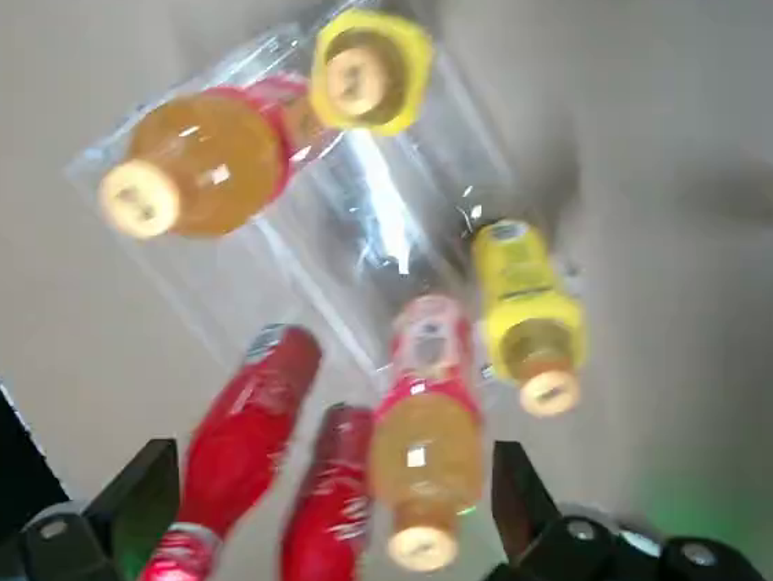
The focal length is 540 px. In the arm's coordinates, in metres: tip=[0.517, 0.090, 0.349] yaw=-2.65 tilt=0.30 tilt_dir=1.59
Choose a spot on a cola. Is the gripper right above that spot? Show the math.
Cola: at (235, 445)
Going straight down, the gripper lands at: (419, 184)
Offset right in the picture ≈ -0.074 m
Offset up in the picture ≈ -0.077 m
Picture right, in the arm's axes = (cos(yaw), sin(yaw)) = (cos(-2.65), sin(-2.65)) = (-0.882, -0.472)
Picture up, in the arm's axes = (-sin(yaw), cos(yaw)) = (0.472, -0.882)
Move = offset right × picture right + offset up × picture up = -0.074 × (-0.882, -0.472) + (-0.077) × (0.472, -0.882) = (0.029, 0.103) m
Goal = tip + move = (0.517, 0.090) + (0.029, 0.103) = (0.546, 0.193) m
Length of the move = √(0.029² + 0.103²) = 0.107 m
Lined up (within 0.02 m)? 0.107 ≥ 0.02, so no
